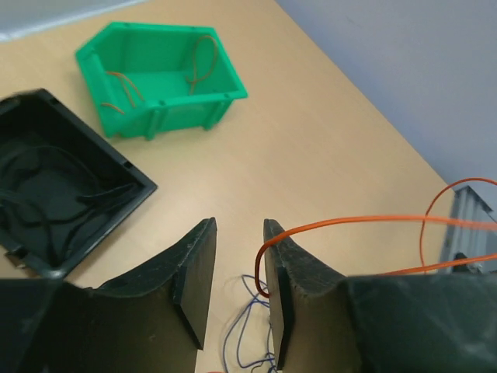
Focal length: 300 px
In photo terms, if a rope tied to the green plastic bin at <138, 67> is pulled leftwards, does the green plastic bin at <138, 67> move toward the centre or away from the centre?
away from the centre
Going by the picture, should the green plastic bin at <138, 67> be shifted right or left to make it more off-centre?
left
